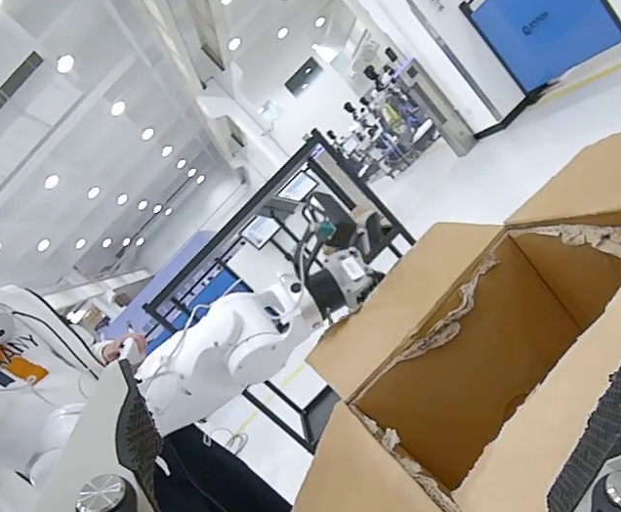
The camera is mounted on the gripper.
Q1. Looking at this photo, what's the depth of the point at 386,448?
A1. 12.5 inches

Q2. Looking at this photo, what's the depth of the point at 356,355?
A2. 19.2 inches

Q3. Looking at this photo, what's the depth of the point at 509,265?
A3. 16.9 inches

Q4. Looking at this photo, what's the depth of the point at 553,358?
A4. 17.4 inches

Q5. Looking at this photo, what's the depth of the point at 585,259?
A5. 14.2 inches

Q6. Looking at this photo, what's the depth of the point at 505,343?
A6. 17.3 inches

